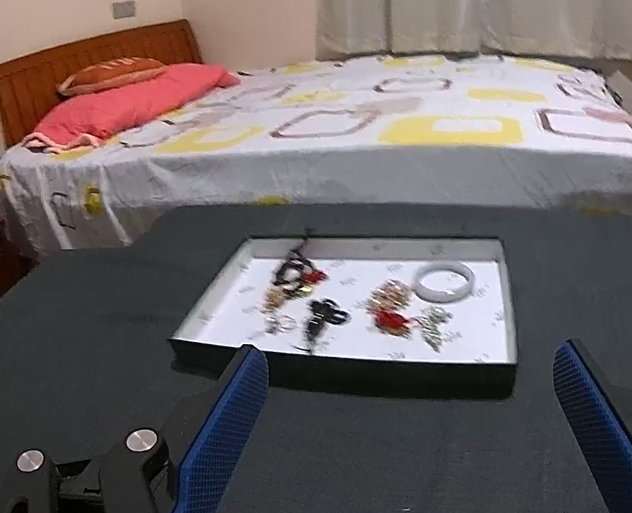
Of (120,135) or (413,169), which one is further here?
(120,135)

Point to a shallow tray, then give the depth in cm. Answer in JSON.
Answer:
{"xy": [477, 372], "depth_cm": 32.2}

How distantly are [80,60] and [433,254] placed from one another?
1845 millimetres

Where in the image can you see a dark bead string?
(295,268)

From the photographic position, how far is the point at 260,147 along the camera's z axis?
0.843 metres

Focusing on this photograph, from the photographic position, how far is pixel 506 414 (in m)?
0.304

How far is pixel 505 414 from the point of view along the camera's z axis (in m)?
0.305

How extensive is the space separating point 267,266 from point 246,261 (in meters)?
0.031

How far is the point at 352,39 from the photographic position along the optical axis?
6.270 feet

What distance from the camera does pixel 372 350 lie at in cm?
40.1

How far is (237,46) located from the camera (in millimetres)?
2216

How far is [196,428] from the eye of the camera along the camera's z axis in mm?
84

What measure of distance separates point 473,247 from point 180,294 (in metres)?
0.363

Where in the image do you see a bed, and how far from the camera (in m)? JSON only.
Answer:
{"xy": [406, 158], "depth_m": 0.692}

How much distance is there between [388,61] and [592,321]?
1.735 metres

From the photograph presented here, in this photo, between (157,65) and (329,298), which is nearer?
(329,298)

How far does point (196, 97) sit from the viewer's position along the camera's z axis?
164.6 centimetres

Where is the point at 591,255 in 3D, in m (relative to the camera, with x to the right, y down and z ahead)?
(0.342, 0.002, 0.470)

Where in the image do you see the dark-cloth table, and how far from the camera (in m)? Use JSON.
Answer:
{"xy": [406, 507], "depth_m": 0.258}

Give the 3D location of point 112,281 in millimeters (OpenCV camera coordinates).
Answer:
(-303, 39, 595)

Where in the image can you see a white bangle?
[443,283]

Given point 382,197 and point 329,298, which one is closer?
point 329,298
